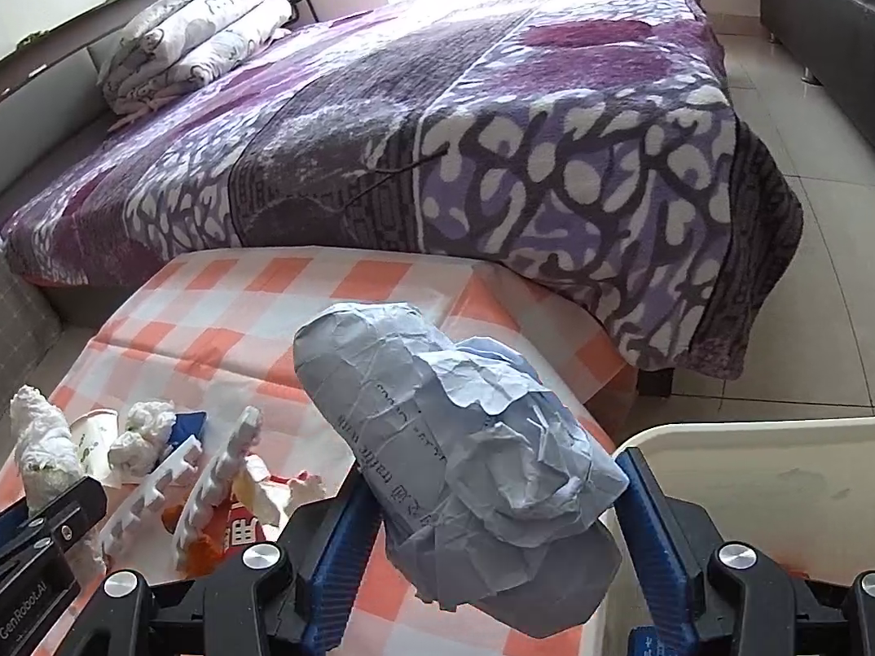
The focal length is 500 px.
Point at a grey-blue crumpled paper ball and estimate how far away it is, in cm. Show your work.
Pixel: (455, 440)
Edges: (384, 524), (546, 386)
Apparent size = sqrt((546 - 384)^2 + (524 - 386)^2) = 213 px
Real size ≈ 4.4 cm
Distance = focal length * real size / apparent size = 500 * 4.4 / 213 = 10.3 cm
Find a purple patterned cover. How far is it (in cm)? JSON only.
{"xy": [503, 131], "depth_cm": 41.0}
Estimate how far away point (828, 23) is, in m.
0.923
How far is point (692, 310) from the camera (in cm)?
40.6
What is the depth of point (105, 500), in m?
0.155
